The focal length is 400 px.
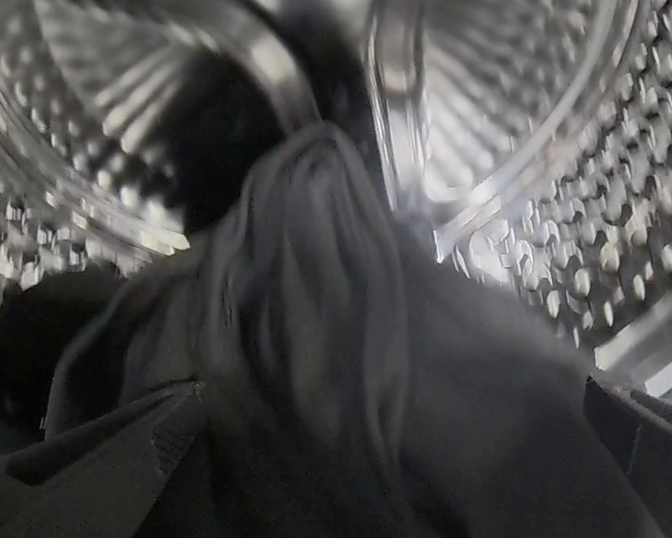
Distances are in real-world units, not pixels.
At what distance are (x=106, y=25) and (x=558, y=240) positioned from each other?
0.344 m

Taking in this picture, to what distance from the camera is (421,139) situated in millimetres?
265

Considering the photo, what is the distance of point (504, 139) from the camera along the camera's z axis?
313 millimetres

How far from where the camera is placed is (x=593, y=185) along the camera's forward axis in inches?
9.92

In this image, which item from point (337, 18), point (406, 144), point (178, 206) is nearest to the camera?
point (337, 18)

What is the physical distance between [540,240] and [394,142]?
134 mm

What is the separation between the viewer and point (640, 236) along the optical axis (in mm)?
211

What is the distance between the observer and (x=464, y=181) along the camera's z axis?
325mm

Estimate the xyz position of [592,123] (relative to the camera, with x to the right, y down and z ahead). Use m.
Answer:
(0.202, -0.109, 0.261)

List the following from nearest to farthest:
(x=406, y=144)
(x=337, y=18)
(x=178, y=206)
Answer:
(x=337, y=18) → (x=406, y=144) → (x=178, y=206)

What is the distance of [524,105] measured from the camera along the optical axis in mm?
294

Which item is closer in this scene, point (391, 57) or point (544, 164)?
point (391, 57)

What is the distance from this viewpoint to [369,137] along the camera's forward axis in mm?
251

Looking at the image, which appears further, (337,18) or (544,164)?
(544,164)

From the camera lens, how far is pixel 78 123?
0.817 ft

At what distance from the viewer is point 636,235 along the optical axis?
21.3 cm

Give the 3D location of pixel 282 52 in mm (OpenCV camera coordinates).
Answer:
(-34, -123, 209)

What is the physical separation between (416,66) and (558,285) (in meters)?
0.176

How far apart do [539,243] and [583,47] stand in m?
0.166

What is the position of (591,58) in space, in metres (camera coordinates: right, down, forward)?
(0.204, -0.162, 0.249)

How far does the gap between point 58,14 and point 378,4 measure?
20.6cm

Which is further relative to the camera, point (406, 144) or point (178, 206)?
point (178, 206)

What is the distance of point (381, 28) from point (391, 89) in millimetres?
40
